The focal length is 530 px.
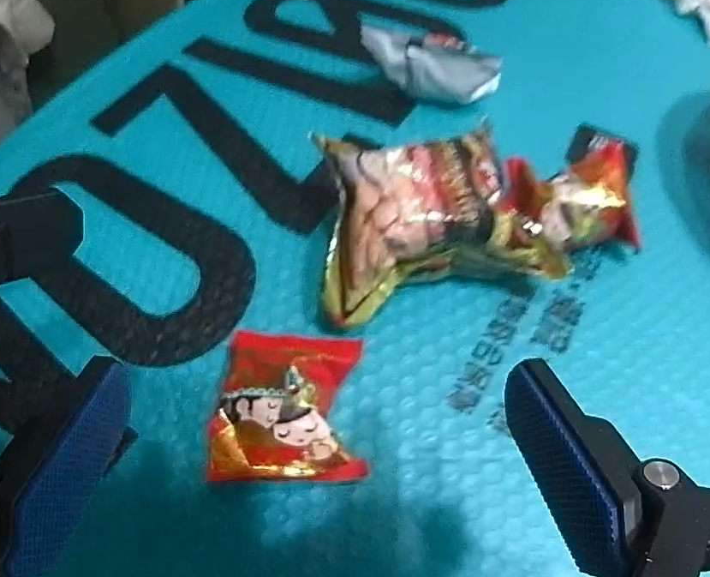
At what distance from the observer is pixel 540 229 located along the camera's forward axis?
20.7 centimetres

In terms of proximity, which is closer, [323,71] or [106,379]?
[106,379]

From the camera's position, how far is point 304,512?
17.6 centimetres

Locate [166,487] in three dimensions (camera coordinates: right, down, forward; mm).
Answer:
(-69, 77, 181)

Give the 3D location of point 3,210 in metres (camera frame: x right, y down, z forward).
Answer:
(-0.071, -0.014, 0.090)

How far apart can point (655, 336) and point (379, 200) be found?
13.4cm

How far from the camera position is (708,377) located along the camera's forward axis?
0.619ft

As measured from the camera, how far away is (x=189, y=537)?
0.17m

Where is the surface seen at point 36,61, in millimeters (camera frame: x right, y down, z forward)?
(-598, -410, 789)

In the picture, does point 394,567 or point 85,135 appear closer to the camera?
point 394,567

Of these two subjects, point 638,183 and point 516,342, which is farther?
point 638,183

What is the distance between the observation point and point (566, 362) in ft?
0.66

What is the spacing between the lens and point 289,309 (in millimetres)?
220

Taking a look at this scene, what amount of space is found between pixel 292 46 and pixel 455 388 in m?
0.25

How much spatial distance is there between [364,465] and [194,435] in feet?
0.22

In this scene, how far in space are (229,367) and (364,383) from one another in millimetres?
54

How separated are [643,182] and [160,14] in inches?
38.69

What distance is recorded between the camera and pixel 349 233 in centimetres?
19.2

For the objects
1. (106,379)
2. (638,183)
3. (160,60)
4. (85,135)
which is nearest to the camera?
(106,379)

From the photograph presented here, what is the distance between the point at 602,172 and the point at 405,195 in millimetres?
94

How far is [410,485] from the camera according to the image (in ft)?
0.59

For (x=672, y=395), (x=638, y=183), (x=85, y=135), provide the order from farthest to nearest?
(x=85, y=135) > (x=638, y=183) > (x=672, y=395)

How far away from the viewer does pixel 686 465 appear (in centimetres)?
17.1
